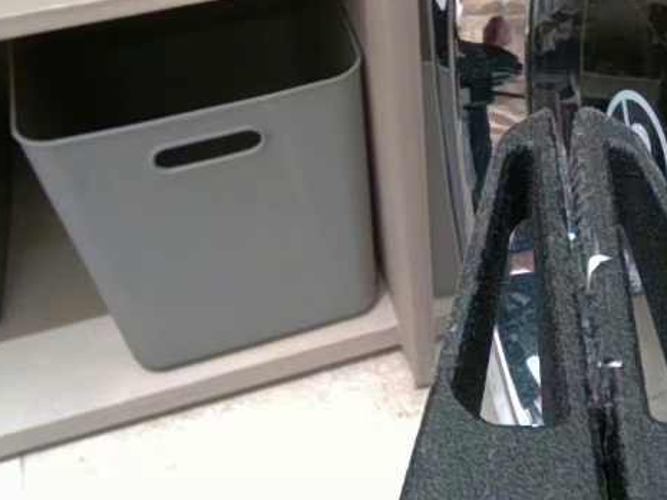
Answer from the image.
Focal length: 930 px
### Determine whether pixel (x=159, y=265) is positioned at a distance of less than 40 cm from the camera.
no

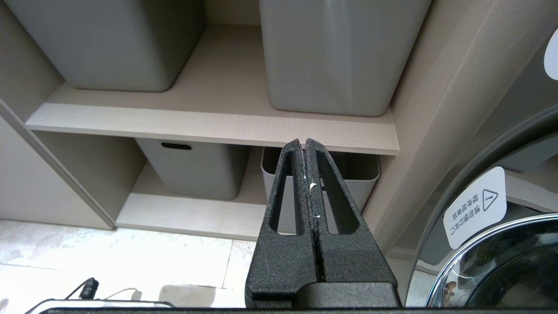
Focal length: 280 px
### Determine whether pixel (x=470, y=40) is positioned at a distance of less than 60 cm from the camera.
yes

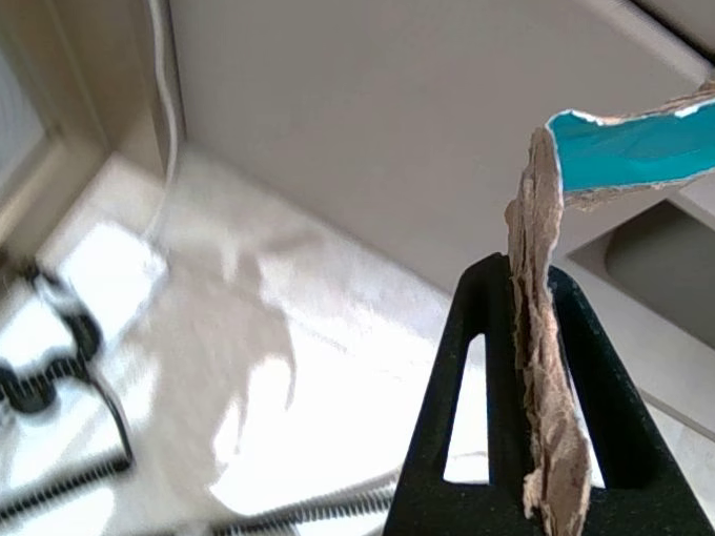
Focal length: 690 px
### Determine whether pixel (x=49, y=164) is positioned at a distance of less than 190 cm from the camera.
yes

